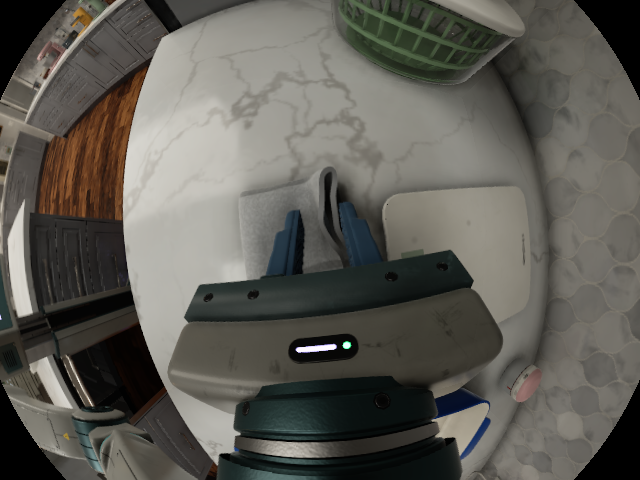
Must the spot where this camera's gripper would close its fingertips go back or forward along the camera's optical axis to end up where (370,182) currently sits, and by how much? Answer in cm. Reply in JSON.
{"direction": "forward", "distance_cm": 3.9}

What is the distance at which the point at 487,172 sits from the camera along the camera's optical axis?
200 mm

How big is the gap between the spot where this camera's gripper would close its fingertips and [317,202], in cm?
1.2

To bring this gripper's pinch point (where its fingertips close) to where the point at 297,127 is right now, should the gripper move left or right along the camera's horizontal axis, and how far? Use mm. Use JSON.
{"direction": "left", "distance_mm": 25}

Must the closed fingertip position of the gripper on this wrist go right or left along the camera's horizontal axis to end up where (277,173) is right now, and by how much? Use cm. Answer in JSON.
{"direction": "left", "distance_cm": 4.4}

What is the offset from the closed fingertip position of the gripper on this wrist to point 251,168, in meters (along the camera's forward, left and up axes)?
(0.041, 0.073, 0.057)

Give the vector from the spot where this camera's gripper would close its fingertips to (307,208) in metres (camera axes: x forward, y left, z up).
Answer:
(0.018, 0.012, 0.010)

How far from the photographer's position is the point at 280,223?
18.0 centimetres

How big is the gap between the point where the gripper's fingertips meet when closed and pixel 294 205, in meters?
0.032

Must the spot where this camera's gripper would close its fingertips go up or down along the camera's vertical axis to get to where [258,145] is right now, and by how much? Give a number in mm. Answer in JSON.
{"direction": "up", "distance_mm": 83}

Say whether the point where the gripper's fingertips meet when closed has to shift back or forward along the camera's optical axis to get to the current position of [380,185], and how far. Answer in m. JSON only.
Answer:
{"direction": "forward", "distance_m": 0.039}

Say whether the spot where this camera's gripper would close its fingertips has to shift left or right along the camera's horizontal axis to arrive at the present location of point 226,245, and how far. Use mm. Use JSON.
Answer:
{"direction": "left", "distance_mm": 98}

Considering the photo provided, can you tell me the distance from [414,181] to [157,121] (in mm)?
352

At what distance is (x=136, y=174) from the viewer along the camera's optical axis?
20.6 cm

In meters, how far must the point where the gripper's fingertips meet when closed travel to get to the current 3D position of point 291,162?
0.079

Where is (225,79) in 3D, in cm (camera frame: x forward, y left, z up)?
(20.3, 12.6, 21.4)

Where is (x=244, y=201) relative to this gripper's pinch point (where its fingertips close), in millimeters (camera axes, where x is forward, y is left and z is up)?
(15, 68, 17)

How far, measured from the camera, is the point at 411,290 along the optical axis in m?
0.063

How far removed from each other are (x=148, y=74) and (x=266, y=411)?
1.597ft

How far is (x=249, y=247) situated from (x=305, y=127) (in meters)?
0.137
